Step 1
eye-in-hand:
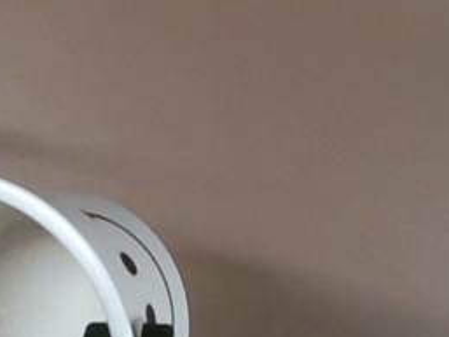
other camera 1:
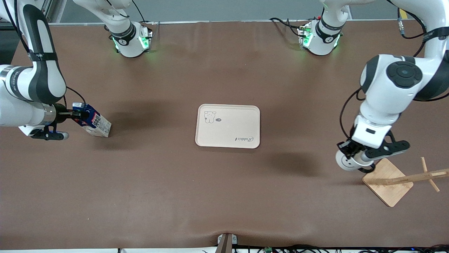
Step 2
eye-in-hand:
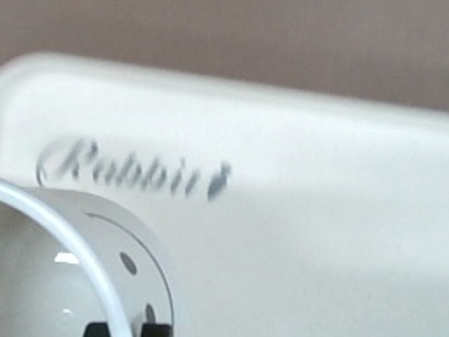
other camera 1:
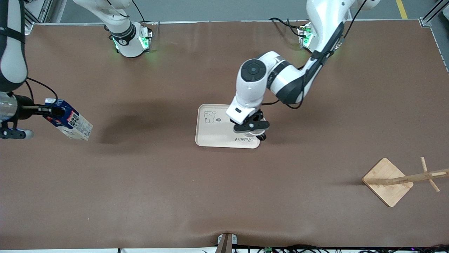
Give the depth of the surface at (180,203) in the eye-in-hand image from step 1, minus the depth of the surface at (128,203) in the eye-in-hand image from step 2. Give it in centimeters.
13.8 centimeters
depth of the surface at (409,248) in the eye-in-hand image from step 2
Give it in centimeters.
Roughly 31.5 centimeters
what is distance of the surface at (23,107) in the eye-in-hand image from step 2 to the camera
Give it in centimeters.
Roughly 29.4 centimeters
